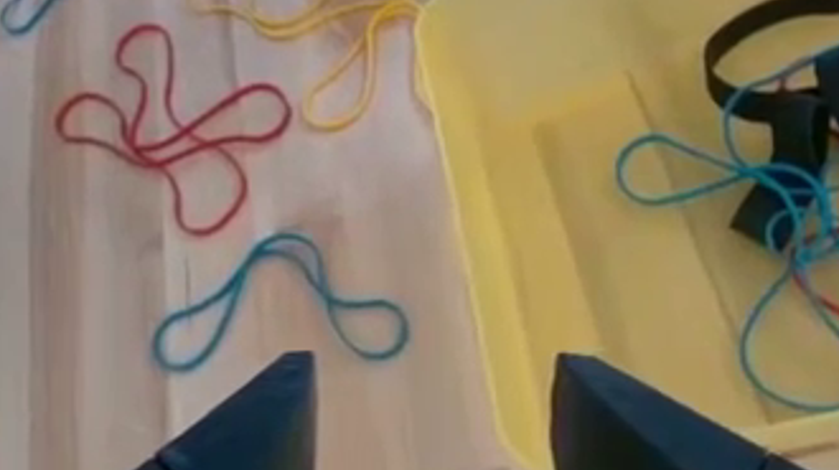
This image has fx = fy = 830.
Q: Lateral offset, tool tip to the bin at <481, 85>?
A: That's 0.035 meters right.
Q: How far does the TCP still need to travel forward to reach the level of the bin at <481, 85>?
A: Close to 0.252 meters.
